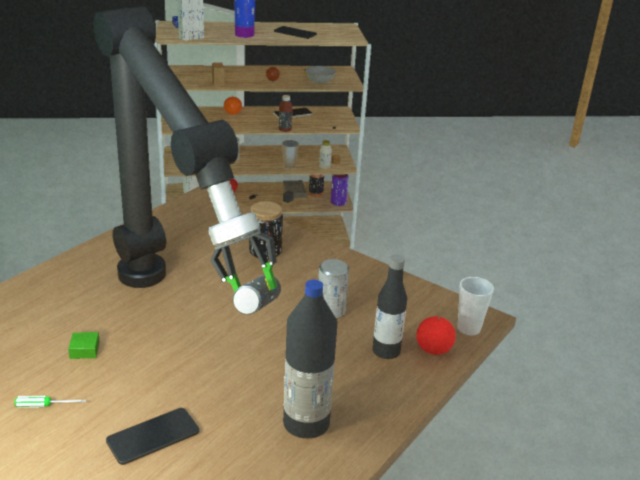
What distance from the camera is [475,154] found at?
4.43m

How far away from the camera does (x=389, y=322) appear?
5.252ft

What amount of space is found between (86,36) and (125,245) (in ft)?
9.67

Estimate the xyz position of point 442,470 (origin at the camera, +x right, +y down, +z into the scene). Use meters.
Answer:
(0.373, 0.702, 2.396)

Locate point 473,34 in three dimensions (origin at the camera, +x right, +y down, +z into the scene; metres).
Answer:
(0.907, -1.214, 4.649)

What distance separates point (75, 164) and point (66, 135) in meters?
0.39

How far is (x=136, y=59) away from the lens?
59.06 inches

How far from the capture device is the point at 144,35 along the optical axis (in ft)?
5.02

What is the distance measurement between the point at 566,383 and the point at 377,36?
8.290 feet

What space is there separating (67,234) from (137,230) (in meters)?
1.84

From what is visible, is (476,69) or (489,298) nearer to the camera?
(489,298)

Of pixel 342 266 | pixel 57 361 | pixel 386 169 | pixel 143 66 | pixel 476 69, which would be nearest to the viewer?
pixel 143 66

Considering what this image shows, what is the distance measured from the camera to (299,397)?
139.4 cm

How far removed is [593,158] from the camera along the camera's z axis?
4469 mm

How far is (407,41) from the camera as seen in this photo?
4616 millimetres

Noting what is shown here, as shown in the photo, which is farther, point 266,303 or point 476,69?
point 476,69

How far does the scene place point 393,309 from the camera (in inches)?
62.35
